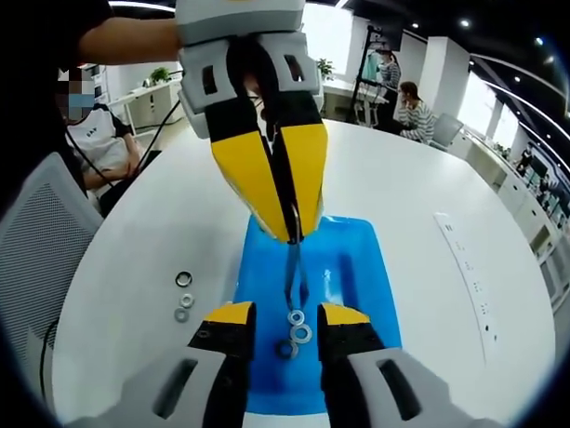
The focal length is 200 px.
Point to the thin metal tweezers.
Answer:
(291, 249)

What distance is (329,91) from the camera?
1703mm

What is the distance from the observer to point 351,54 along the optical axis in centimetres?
278.8

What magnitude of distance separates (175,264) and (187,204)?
0.103 m

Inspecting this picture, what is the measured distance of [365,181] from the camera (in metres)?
0.345

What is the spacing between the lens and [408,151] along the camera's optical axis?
519 millimetres

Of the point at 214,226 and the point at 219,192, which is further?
the point at 219,192

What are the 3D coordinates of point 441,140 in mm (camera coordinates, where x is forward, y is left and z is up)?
(1510, -1677, 797)

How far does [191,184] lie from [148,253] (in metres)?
0.139

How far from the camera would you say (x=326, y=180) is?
0.333 m

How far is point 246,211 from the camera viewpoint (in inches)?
10.27

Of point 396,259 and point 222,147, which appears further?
point 396,259

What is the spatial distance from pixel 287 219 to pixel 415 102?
2085mm

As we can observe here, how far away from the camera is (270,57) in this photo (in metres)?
0.086

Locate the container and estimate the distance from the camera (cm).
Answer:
[362,267], 18.4 cm

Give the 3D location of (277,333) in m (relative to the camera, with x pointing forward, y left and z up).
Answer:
(0.150, 0.007, -0.105)

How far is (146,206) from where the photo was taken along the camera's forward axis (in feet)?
0.825

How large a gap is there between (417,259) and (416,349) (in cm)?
12.7

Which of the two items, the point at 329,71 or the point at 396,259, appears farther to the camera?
the point at 329,71
